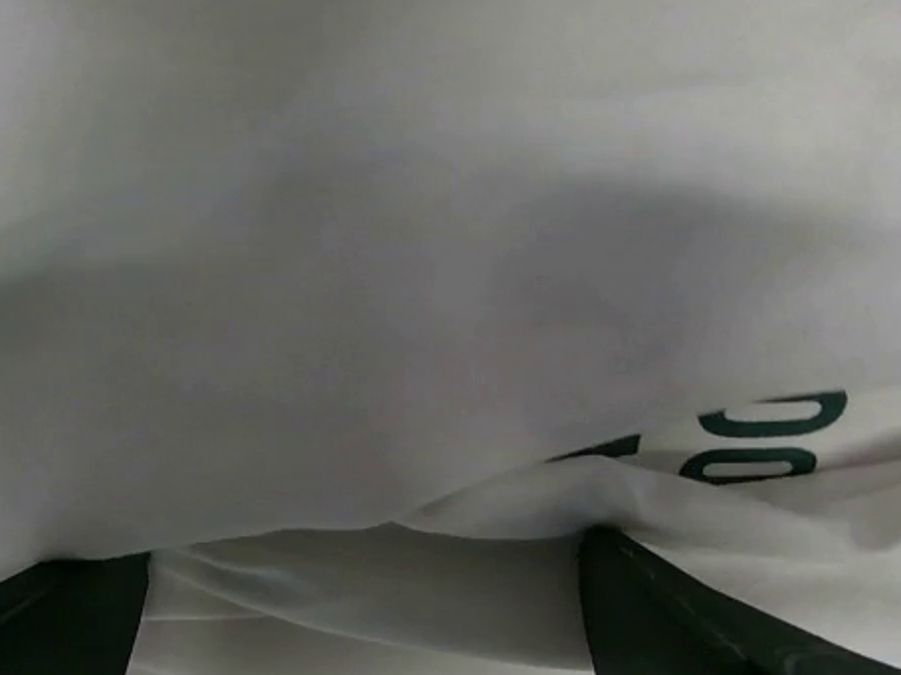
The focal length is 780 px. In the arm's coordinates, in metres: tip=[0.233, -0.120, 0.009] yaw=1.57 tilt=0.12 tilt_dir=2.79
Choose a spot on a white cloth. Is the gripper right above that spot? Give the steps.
White cloth: at (363, 270)
Spot straight below the gripper: (359, 542)
Error right in the picture ≈ 0.003 m
Error up in the picture ≈ 0.061 m
Picture right, in the arm's axes = (cos(yaw), sin(yaw)) = (cos(1.57), sin(1.57)) = (0.001, 1.000)
Picture up, in the arm's axes = (-sin(yaw), cos(yaw)) = (-1.000, 0.001)
Move = error right · picture right + error up · picture up = 0.003 · (0.001, 1.000) + 0.061 · (-1.000, 0.001) = (-0.061, 0.003) m
New position = tip + move = (0.233, -0.120) + (-0.061, 0.003) = (0.172, -0.117) m
Distance to move = √((-0.061)² + 0.003²) = 0.061 m
Lined up (within 0.02 m)? 0.061 ≥ 0.02, so no
